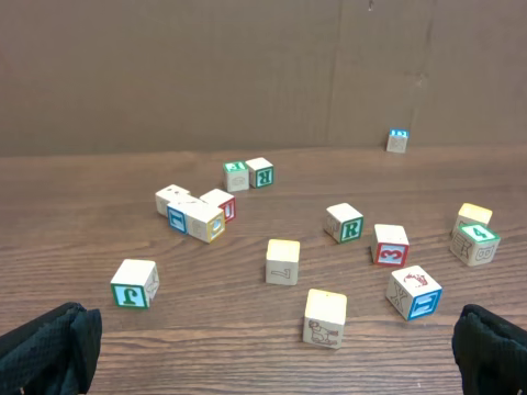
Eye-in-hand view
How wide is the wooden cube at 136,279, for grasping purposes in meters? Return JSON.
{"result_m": 0.041}
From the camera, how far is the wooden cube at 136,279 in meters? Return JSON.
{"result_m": 0.303}
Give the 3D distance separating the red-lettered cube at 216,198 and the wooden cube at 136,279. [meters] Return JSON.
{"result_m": 0.145}
